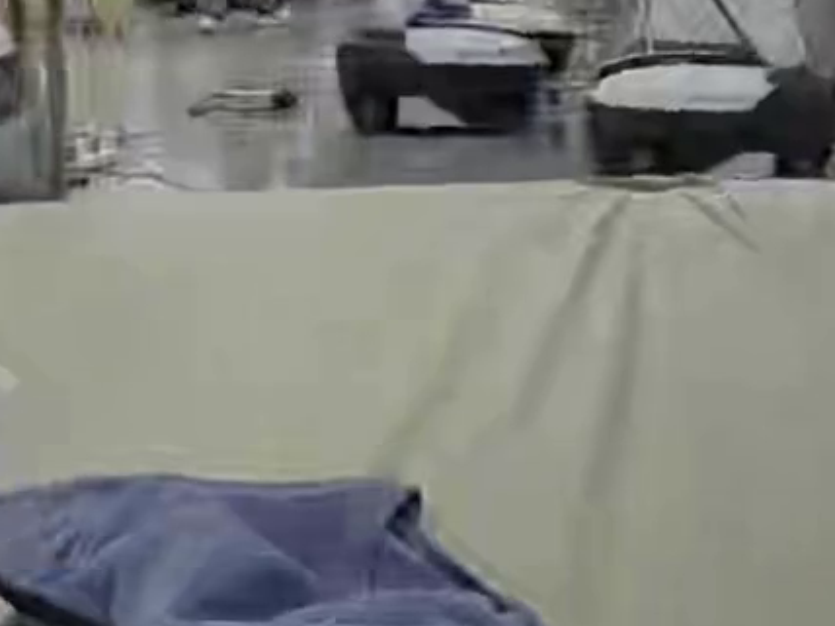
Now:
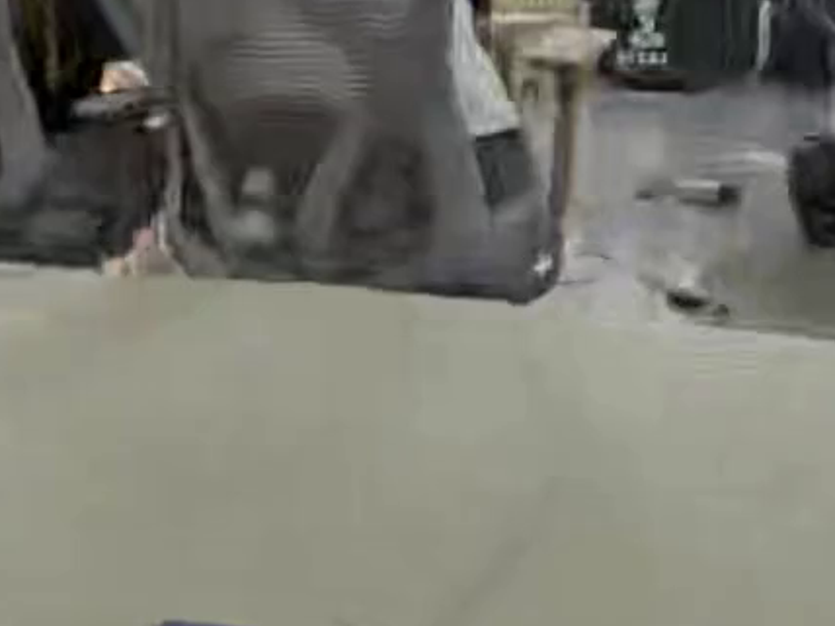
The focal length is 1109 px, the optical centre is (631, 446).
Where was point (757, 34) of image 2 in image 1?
out of view
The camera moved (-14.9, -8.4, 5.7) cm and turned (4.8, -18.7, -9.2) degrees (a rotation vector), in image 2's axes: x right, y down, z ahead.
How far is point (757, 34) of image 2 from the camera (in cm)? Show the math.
Same point in image 1: out of view, so can't triangulate
Depth by eye ≈ 764.1 cm
